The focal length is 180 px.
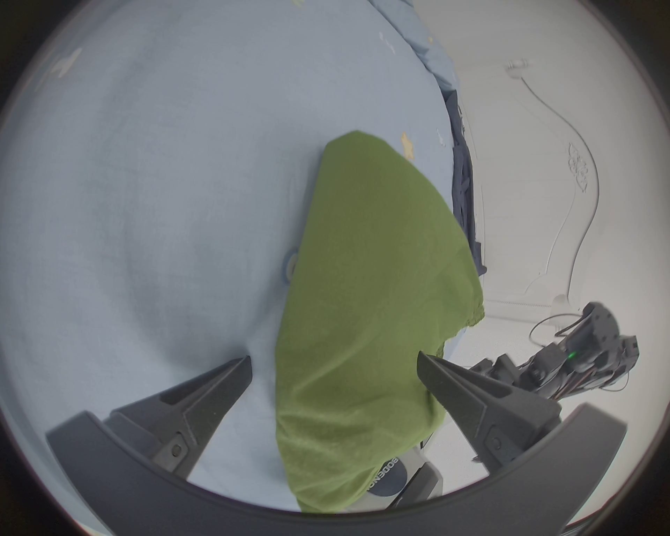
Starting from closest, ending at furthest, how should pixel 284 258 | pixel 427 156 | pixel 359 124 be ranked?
1. pixel 284 258
2. pixel 359 124
3. pixel 427 156

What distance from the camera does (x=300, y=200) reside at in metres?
0.097

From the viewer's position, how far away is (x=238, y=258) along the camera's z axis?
77mm

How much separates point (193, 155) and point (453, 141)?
2.118 ft

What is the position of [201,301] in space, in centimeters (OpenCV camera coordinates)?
(-5.7, 1.4, 6.6)

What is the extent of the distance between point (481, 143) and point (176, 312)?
46.05 inches

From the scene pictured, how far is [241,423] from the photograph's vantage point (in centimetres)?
7.4

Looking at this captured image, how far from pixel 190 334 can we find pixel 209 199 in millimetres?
59

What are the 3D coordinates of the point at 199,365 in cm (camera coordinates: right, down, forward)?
(-6.2, 4.4, 6.4)

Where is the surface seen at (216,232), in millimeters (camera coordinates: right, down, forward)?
(-51, -16, 69)

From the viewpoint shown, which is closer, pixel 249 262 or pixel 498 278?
pixel 249 262

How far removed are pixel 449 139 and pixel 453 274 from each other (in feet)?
1.600

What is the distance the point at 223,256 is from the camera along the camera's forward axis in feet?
0.237

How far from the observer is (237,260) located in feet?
0.251

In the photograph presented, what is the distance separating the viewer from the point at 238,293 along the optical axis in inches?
3.06

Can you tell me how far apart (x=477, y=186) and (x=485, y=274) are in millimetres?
420

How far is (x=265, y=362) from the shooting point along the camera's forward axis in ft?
0.285

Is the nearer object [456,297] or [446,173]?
[456,297]

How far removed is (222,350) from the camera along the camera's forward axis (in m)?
0.072

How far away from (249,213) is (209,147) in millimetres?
37

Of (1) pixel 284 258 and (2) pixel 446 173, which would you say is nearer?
(1) pixel 284 258

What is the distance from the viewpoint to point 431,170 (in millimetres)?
255

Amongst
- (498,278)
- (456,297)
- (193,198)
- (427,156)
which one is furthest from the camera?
(498,278)
